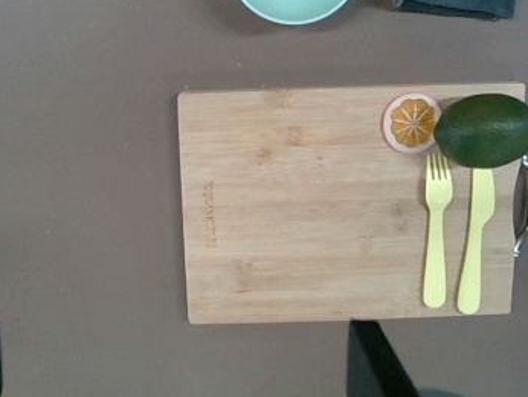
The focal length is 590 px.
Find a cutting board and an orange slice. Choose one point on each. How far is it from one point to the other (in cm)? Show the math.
Cutting board: pixel (304, 214), depth: about 58.1 cm
Orange slice: pixel (409, 116), depth: about 55.7 cm
Difference in the image plane: about 13.6 cm
Depth difference = 58.1 - 55.7 = 2.4 cm
Distance = sqrt(difference in the image plane^2 + depth difference^2) = sqrt(13.6^2 + 2.4^2) = 13.8 cm
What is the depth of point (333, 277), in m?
0.594
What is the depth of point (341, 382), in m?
0.626
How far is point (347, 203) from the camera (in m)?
0.578
